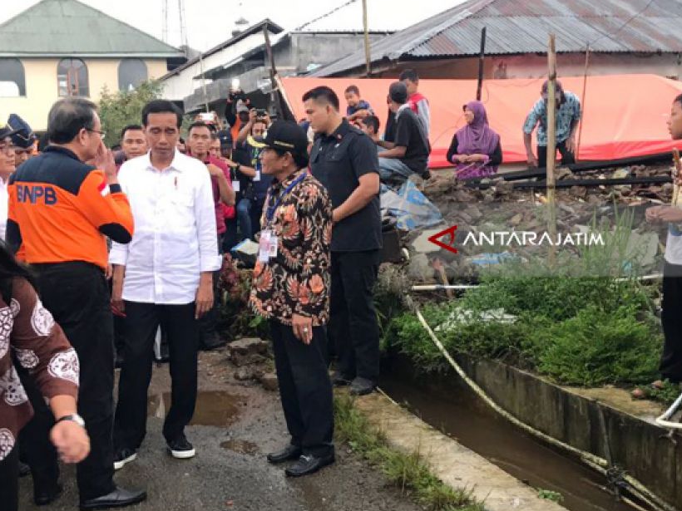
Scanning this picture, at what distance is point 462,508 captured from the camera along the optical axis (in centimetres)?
394

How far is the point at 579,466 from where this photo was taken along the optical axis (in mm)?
5294

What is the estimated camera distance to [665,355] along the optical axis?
5136mm

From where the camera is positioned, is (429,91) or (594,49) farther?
(594,49)

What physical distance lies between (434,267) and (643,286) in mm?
1868

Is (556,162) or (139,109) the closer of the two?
(556,162)

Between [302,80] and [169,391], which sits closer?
[169,391]

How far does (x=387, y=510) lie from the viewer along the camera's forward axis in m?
4.24

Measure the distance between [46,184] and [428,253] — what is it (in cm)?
441

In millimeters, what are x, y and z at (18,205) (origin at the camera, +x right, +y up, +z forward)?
(-1593, 247, 4073)

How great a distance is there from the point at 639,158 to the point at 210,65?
2902 cm

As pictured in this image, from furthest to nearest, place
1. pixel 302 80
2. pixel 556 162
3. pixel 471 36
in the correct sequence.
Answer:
pixel 471 36 > pixel 302 80 > pixel 556 162

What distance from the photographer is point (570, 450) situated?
5.22m

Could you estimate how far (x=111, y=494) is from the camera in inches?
169

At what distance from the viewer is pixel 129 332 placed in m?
4.70

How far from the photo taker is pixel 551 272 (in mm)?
6584

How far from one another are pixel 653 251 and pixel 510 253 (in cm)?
120

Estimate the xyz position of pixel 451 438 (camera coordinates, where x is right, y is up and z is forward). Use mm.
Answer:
(699, -1162, 5341)

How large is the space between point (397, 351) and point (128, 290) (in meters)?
2.94

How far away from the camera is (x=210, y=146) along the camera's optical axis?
25.7ft

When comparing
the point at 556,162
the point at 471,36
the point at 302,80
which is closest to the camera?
the point at 556,162

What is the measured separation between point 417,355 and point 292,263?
228 cm

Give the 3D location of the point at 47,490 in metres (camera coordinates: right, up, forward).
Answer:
(-1.53, -1.23, 4.34)
